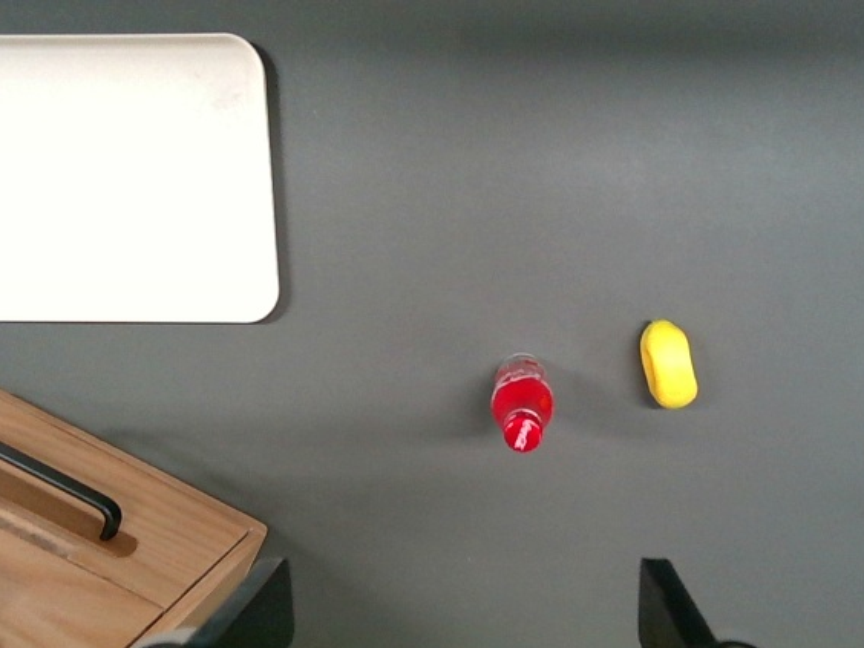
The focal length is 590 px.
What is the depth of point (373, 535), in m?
0.64
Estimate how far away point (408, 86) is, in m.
0.56
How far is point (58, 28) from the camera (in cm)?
55.1
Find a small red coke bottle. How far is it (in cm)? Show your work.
Location: (521, 397)
Opposite edges: (490, 402), (552, 402)
Apparent size = 552 − 490 = 62 px
Actual size ≈ 5.1 cm
Distance from the camera = focal length × actual size / apparent size = 590 × 5.1 / 62 = 48.5 cm
